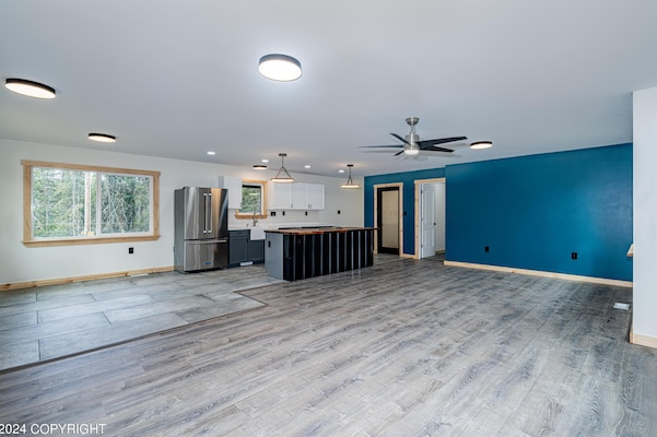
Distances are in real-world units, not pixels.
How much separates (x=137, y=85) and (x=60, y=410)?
105 inches

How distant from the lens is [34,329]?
3.51 metres

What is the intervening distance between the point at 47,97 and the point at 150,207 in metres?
3.97

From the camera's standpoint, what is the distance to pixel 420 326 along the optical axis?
137 inches

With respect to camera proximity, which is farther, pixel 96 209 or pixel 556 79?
pixel 96 209

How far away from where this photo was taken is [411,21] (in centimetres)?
189

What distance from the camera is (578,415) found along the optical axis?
6.42 ft

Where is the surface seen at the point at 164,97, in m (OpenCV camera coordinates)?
(-1.70, -1.26, 3.27)

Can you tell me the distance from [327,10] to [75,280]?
21.8ft

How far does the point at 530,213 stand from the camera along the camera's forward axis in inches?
248

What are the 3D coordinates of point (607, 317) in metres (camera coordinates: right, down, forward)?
(3.45, 1.22, 3.74)

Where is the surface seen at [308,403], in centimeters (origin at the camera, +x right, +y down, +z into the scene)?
(-13, 126, 212)

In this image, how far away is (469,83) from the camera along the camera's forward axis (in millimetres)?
2834

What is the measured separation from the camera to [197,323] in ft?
11.9

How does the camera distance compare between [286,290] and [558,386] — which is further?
[286,290]

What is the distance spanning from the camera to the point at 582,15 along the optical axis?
1821 millimetres

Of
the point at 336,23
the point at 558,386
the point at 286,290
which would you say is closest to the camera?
the point at 336,23

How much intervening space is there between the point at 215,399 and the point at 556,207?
663 cm

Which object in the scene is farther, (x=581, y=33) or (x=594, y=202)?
(x=594, y=202)

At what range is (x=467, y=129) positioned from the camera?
4.38m

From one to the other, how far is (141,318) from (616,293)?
6.93m

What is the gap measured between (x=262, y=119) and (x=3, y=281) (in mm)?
5216

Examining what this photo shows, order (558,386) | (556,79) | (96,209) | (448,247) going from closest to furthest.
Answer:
1. (558,386)
2. (556,79)
3. (96,209)
4. (448,247)
